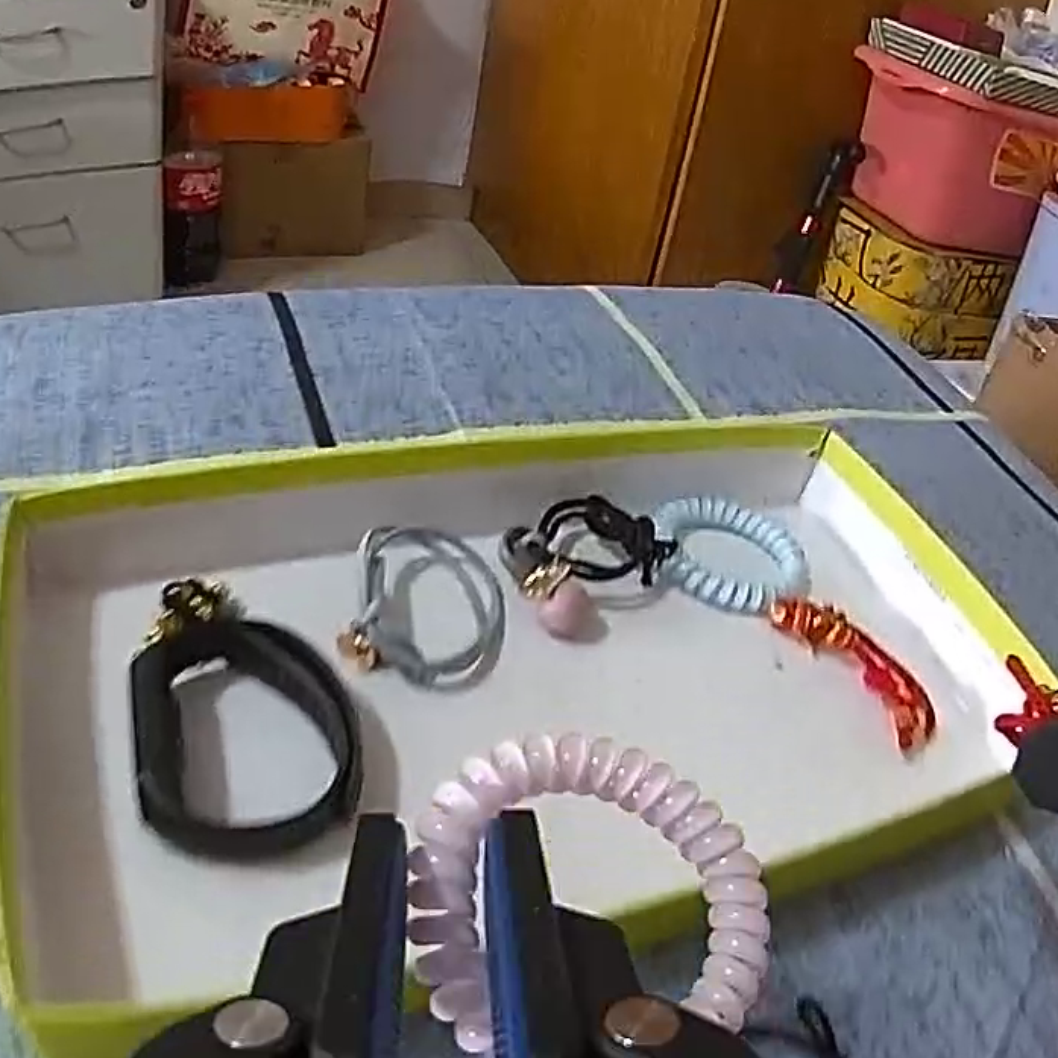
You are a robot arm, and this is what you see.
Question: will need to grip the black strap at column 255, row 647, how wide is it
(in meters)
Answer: 0.052 meters.

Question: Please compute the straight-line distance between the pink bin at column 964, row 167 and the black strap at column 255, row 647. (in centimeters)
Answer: 105.6 centimeters.

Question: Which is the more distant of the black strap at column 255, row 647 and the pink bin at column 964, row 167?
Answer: The pink bin.

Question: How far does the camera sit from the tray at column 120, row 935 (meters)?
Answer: 0.184 meters.

